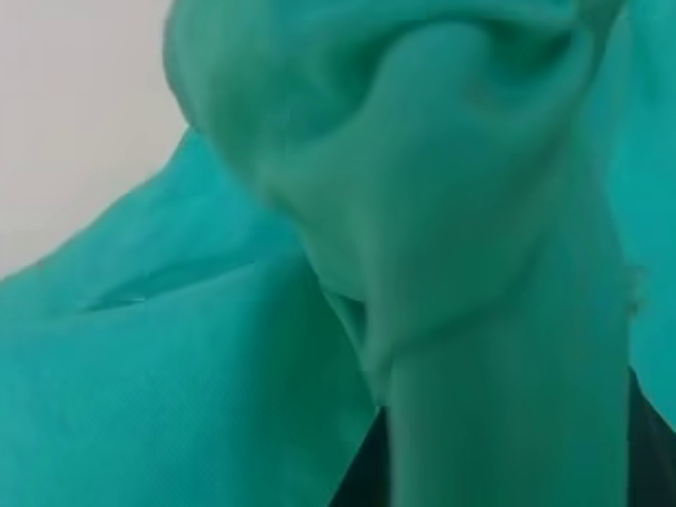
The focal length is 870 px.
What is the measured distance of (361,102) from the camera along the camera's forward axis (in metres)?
0.066

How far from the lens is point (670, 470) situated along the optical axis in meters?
0.065

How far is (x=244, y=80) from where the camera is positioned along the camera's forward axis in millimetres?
70

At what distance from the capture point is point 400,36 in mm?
67

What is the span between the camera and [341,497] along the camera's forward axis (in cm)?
6.7

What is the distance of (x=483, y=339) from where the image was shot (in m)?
0.062
